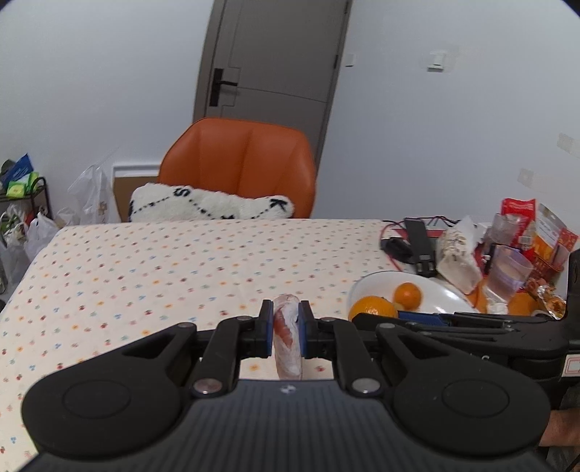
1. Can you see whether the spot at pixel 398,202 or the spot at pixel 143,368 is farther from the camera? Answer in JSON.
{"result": "spot at pixel 398,202"}
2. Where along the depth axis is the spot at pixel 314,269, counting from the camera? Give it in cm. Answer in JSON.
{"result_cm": 40.4}
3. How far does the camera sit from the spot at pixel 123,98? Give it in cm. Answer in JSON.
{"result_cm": 117.9}
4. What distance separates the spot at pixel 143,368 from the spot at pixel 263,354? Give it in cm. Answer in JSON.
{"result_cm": 5.0}
